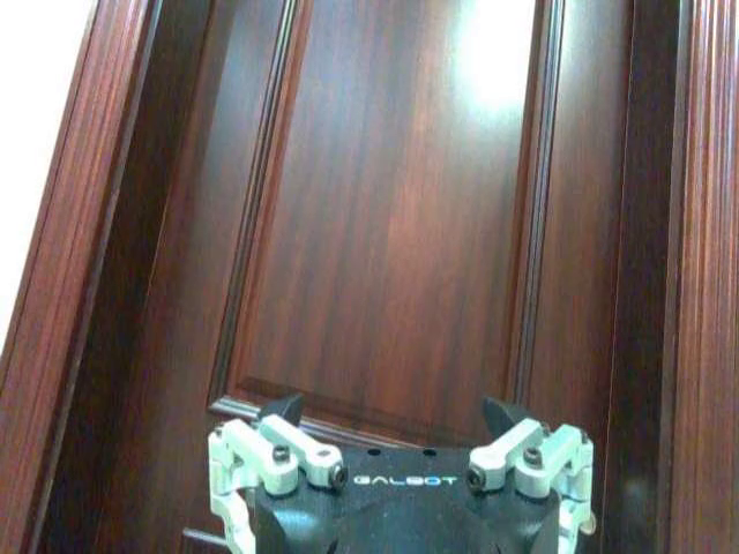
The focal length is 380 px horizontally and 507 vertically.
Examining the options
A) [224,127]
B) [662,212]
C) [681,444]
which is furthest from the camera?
[224,127]

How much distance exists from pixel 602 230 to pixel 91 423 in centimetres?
69.7

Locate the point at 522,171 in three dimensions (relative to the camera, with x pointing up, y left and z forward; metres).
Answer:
(0.126, -0.223, 0.561)

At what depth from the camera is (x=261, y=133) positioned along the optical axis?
1.839ft

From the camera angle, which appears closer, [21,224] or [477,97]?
[21,224]

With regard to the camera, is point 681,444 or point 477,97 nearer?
point 681,444

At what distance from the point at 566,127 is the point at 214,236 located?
1.749 ft

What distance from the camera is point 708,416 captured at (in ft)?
1.335

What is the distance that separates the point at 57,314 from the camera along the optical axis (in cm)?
41.8

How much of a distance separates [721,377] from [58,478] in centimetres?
72.8

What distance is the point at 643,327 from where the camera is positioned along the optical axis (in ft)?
1.557

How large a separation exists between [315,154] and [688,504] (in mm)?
554

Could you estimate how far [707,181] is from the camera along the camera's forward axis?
17.57 inches

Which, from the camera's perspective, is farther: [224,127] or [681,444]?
[224,127]

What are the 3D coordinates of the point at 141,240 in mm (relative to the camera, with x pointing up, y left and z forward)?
(42, 302, 491)

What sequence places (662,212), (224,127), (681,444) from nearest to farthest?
(681,444), (662,212), (224,127)

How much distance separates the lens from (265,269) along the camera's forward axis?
0.540m

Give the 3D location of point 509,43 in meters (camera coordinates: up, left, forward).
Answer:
(0.282, -0.214, 0.586)

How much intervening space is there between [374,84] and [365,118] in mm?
44

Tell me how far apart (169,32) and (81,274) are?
254mm

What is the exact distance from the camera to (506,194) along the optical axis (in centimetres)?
55.7

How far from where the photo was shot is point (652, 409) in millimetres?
443

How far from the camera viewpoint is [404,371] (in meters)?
0.525
